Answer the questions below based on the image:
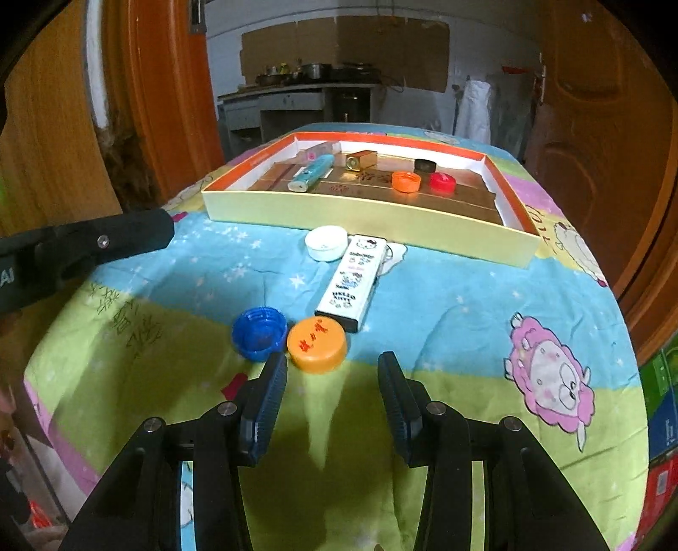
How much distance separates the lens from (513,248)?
16.5 cm

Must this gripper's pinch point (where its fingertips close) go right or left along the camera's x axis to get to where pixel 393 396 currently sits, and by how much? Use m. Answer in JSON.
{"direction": "right", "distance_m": 0.020}

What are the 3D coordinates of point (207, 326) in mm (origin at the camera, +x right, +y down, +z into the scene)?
(-79, 23, 149)

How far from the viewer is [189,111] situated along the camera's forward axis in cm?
26.6

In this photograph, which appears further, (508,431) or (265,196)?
(265,196)

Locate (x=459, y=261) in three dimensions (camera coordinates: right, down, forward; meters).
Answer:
(0.095, -0.022, 0.182)

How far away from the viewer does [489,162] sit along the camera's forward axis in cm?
28.3

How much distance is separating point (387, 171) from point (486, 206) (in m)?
0.125

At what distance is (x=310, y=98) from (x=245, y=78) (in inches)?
40.55

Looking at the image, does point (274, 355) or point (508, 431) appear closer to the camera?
point (508, 431)

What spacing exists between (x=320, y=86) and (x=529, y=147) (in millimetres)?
1308

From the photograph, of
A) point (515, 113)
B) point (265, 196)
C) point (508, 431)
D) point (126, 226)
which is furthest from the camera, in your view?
point (515, 113)

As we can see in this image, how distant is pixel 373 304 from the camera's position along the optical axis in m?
0.156

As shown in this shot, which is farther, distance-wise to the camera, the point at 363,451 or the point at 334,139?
the point at 334,139

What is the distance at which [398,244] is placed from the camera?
0.197 meters

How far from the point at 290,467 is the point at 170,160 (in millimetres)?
379

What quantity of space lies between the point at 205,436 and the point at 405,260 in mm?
164

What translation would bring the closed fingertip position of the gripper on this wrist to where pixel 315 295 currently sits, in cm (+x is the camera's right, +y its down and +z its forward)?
(-1.3, -3.3, 3.4)

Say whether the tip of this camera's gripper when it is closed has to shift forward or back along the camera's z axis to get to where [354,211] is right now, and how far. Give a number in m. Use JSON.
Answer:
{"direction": "forward", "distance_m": 0.060}

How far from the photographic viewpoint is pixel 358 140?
1.139ft

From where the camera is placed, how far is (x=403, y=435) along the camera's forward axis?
0.070m

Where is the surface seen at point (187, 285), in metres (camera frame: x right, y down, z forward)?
(-0.110, -0.004, 0.175)

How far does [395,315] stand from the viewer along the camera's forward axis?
0.151 meters

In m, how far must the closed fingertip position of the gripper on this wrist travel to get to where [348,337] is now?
0.017

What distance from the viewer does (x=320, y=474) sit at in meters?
0.092

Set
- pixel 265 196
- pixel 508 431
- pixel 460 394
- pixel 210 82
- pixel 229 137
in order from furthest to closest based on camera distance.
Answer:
pixel 229 137 > pixel 210 82 > pixel 265 196 > pixel 460 394 > pixel 508 431

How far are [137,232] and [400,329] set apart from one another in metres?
0.141
